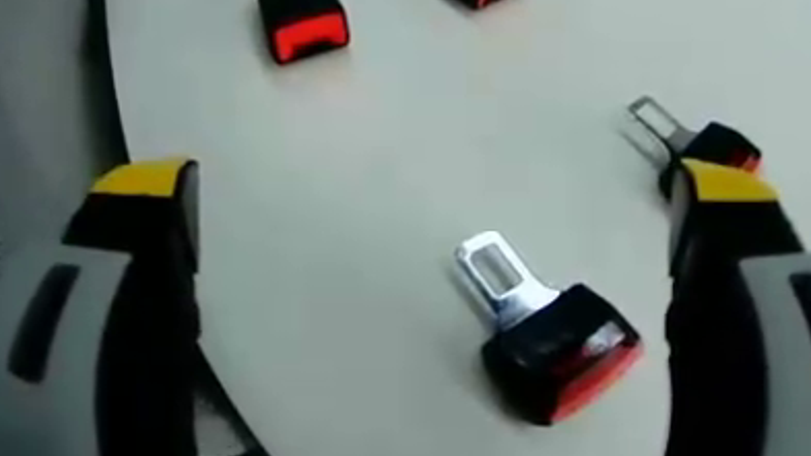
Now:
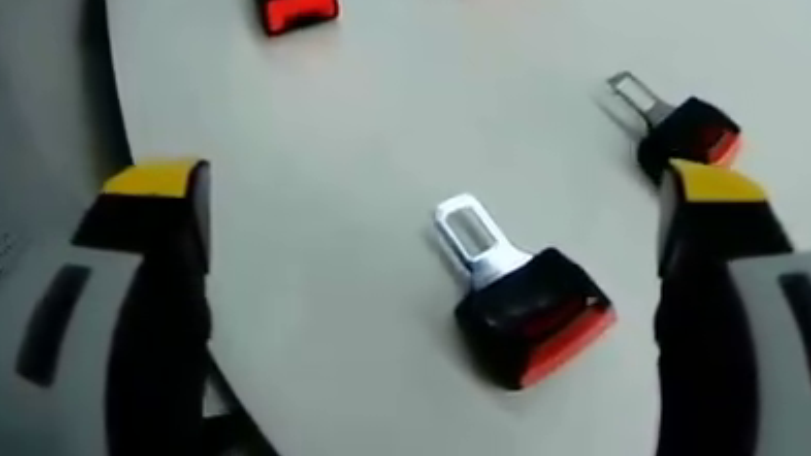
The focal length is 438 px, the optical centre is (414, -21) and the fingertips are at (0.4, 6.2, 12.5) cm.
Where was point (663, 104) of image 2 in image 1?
[684, 130]
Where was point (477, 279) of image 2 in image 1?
[504, 318]
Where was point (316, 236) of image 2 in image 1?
[333, 272]
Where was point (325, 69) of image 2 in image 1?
[337, 97]
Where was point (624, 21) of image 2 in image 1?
[639, 42]
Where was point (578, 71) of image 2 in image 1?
[595, 97]
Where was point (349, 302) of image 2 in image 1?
[370, 341]
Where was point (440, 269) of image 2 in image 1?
[464, 307]
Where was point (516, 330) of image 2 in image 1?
[545, 368]
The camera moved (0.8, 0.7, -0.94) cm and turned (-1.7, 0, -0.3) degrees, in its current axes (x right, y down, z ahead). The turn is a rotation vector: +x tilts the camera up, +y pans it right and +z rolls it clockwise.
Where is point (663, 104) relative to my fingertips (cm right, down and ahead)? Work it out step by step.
Same point in image 1: (684, 130)
Lens distortion: too large to triangulate
Depth ~ 20.6 cm
Right of the camera ~ 13.7 cm
Down from the camera ~ 6.9 cm
Offset = (right, down, depth) - fingertips = (13.7, 6.9, 20.6) - (0.4, 6.2, 12.5) = (13.3, 0.7, 8.1) cm
Would closing now pinch that exact spot? no
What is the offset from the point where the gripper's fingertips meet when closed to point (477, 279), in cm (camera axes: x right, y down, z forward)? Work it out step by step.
Same point in image 1: (504, 318)
Lens distortion: too large to triangulate
Depth ~ 14.2 cm
Right of the camera ~ 2.5 cm
Down from the camera ~ 11.9 cm
Offset = (right, down, depth) - fingertips = (2.5, 11.9, 14.2) - (0.4, 6.2, 12.5) = (2.1, 5.7, 1.7) cm
Would closing now pinch that exact spot? no
